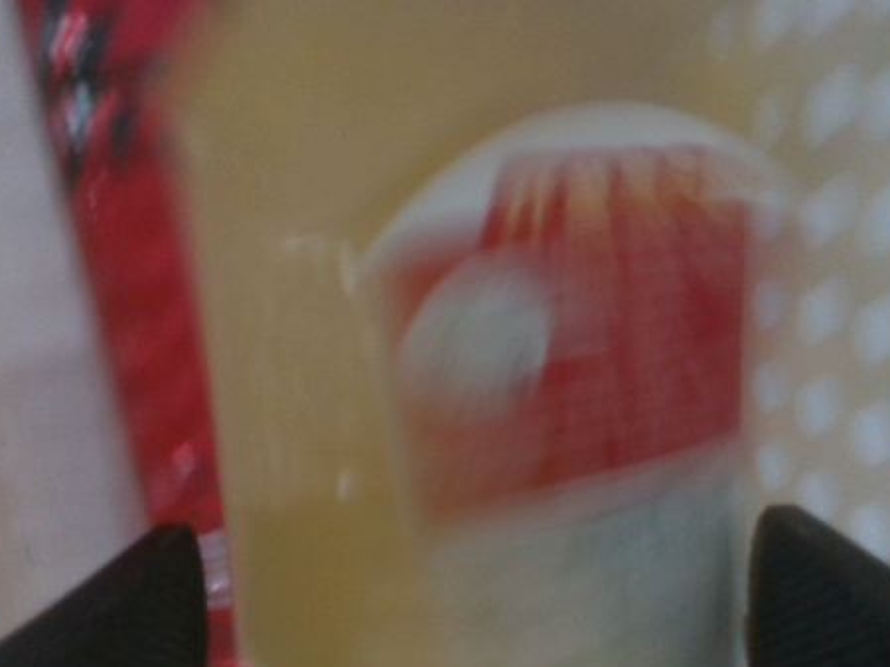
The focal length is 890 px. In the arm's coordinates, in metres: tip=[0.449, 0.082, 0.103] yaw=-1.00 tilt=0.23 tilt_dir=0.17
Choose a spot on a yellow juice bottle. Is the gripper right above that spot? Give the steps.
Yellow juice bottle: at (484, 375)
Going straight down, the gripper lands at: (435, 427)
Error right in the image ≈ 0.012 m
Error up in the image ≈ 0.010 m
Image right, in the arm's axes = (cos(yaw), sin(yaw)) = (cos(-1.00), sin(-1.00)) = (0.540, -0.841)
Image up, in the arm's axes = (-sin(yaw), cos(yaw)) = (0.841, 0.540)
Move = error right * image right + error up * image up = 0.012 * (0.540, -0.841) + 0.010 * (0.841, 0.540) = (0.015, -0.005) m
Goal = tip + move = (0.449, 0.082) + (0.015, -0.005) = (0.464, 0.077) m
Length of the move = sqrt(0.015^2 + (-0.005)^2) = 0.016 m
Lined up (within 0.02 m)? 0.016 < 0.02, so yes
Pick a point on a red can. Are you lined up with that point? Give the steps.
Red can: at (109, 257)
Going straight down, the gripper lands at: (435, 427)
Error right in the image ≈ -0.067 m
Error up in the image ≈ 0.040 m
Image right, in the arm's axes = (cos(yaw), sin(yaw)) = (cos(-1.00), sin(-1.00)) = (0.540, -0.841)
Image up, in the arm's axes = (-sin(yaw), cos(yaw)) = (0.841, 0.540)
Move = error right * image right + error up * image up = -0.067 * (0.540, -0.841) + 0.040 * (0.841, 0.540) = (-0.003, 0.078) m
Goal = tip + move = (0.449, 0.082) + (-0.003, 0.078) = (0.446, 0.160) m
Length of the move = sqrt((-0.003)^2 + 0.078^2) = 0.078 m
Lined up (within 0.02 m)? 0.078 >= 0.02, so no
